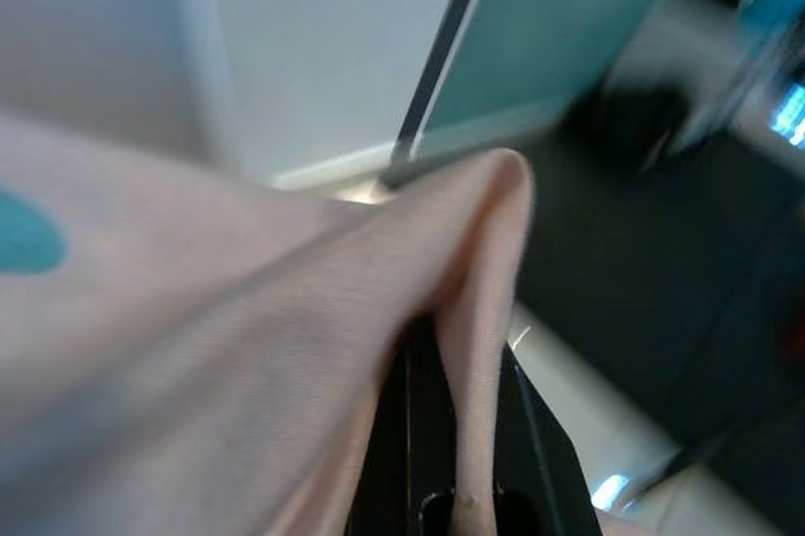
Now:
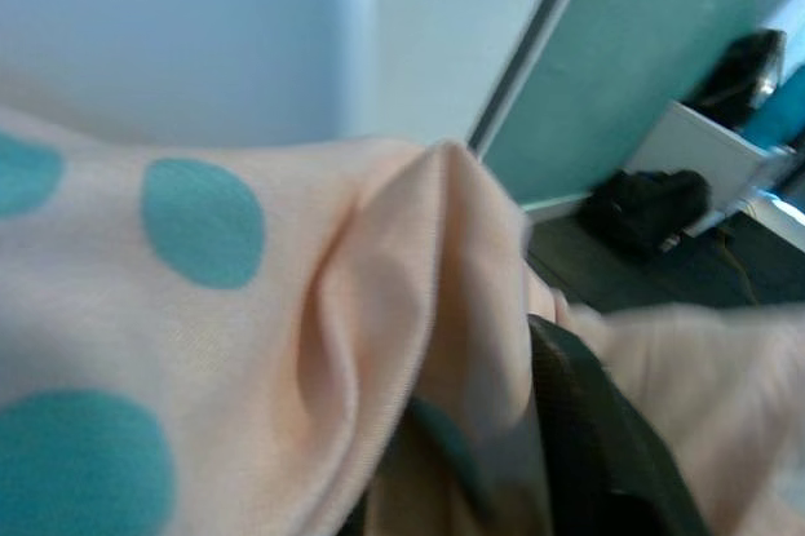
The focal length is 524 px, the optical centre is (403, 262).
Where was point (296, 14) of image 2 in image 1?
out of view
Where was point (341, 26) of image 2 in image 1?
out of view
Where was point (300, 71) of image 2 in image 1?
out of view
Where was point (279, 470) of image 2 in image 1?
out of view
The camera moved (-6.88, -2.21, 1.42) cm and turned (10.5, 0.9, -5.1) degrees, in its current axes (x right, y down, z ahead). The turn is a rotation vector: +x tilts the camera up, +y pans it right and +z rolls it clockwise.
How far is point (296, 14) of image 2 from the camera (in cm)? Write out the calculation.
Same point in image 1: out of view, so can't triangulate
Estimated depth ≈ 23.9 cm
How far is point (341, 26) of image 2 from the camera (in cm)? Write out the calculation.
Same point in image 1: out of view, so can't triangulate
Estimated depth ≈ 24.0 cm
